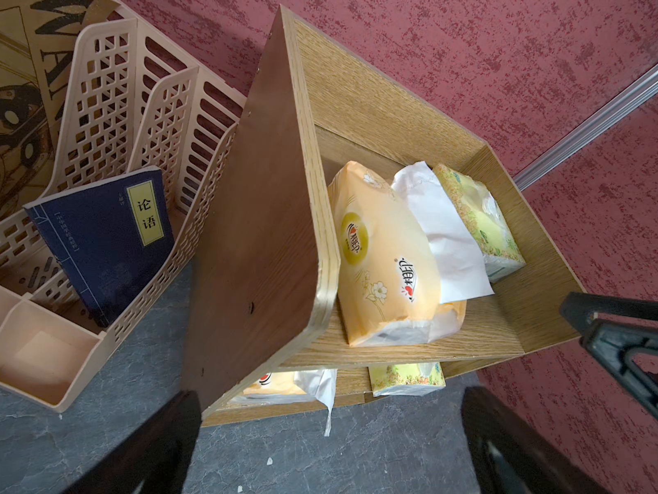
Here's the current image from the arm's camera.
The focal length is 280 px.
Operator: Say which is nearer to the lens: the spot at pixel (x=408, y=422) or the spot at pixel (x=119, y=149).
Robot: the spot at pixel (x=119, y=149)
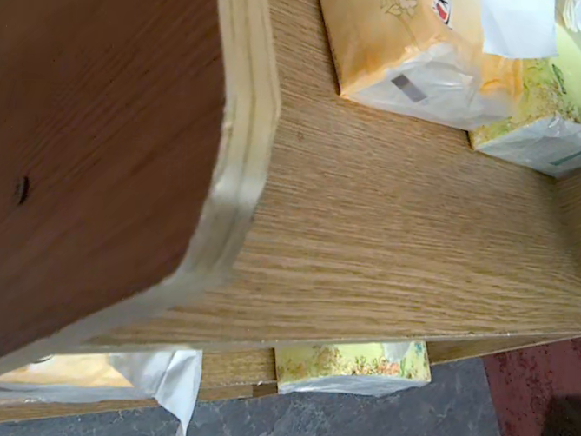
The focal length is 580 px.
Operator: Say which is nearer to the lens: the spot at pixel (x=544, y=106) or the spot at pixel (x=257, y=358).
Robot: the spot at pixel (x=544, y=106)
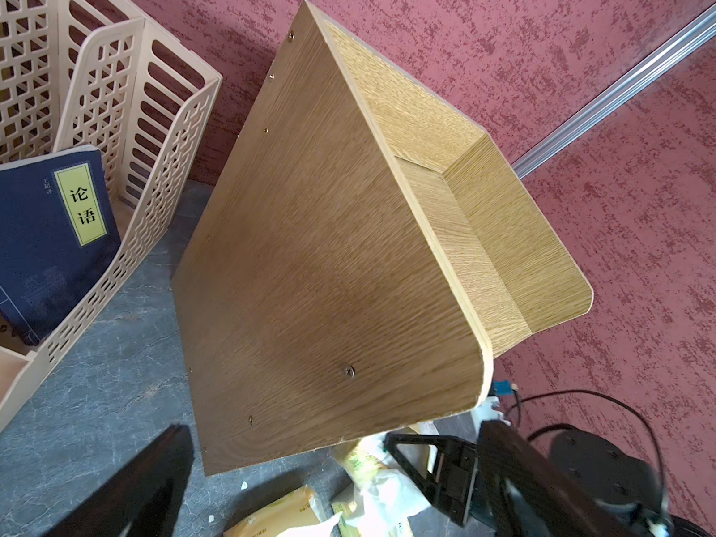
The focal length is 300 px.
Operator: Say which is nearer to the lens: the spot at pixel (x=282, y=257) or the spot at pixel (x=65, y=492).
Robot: the spot at pixel (x=282, y=257)
